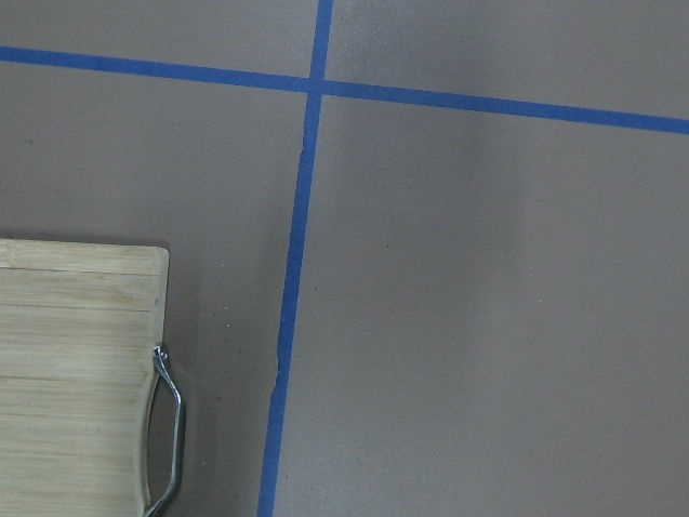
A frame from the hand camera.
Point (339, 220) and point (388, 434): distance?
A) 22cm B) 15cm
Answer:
B
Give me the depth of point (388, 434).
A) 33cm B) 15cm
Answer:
A
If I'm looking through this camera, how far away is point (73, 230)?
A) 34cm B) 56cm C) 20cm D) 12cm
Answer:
A
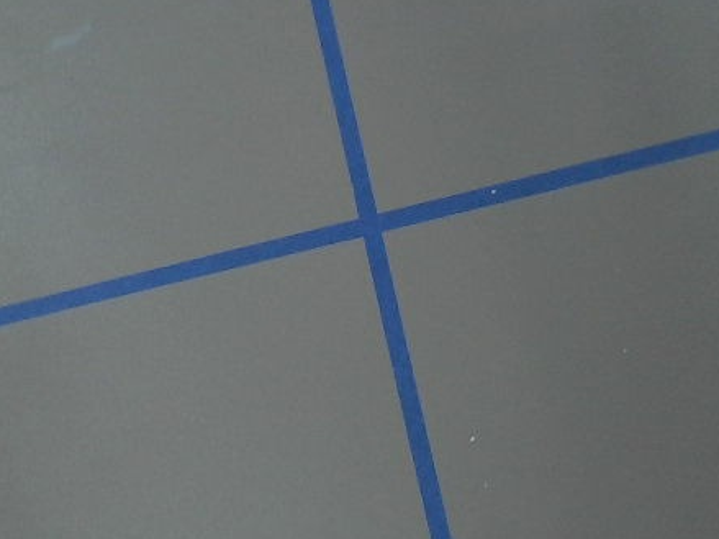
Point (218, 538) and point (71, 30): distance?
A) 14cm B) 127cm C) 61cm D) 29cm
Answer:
D
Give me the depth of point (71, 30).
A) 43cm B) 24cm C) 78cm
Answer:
A
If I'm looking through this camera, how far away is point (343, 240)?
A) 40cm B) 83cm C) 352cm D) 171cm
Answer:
A
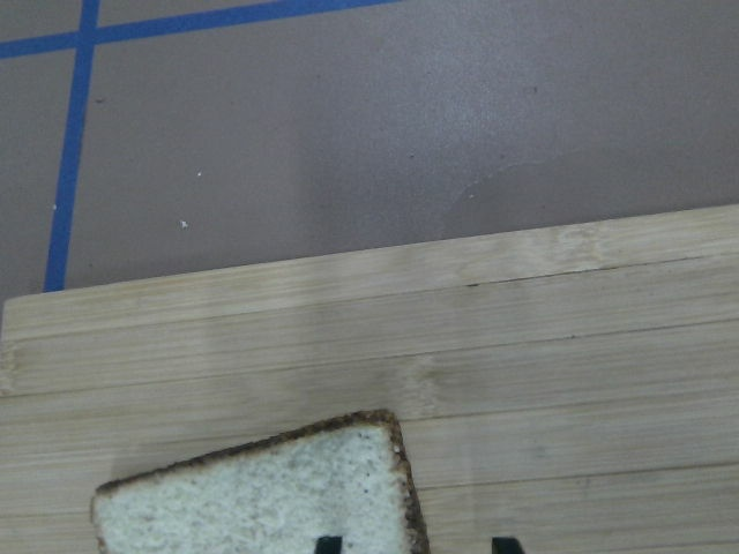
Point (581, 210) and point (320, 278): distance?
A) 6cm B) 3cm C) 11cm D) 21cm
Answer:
C
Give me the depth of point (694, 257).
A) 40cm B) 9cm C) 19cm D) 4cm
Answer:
C
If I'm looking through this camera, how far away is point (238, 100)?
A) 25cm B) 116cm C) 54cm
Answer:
A
